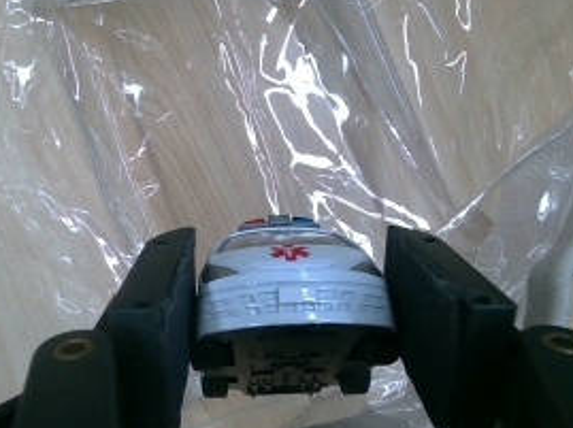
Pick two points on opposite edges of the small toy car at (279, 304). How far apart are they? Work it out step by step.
Actual size ≈ 3.7 cm
Endpoints: (199, 307), (389, 302)
Apparent size = √((389 - 199)² + (307 - 302)²) = 190 px
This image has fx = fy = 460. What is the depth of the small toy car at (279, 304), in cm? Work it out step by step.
Distance = focal length × actual size / apparent size = 460 × 3.7 / 190 = 9.0 cm
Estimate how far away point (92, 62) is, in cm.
27.0
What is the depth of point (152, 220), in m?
0.266
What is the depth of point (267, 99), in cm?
28.1
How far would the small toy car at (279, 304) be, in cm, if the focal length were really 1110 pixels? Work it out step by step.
Distance = focal length × actual size / apparent size = 1110 × 3.7 / 190 = 21.6 cm
